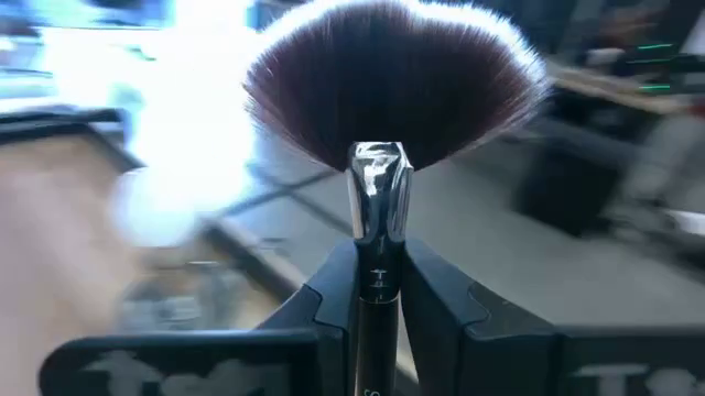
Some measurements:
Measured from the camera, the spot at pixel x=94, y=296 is thirty-three centimetres away.
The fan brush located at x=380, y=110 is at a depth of ten centimetres.
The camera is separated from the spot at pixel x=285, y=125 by ten centimetres.
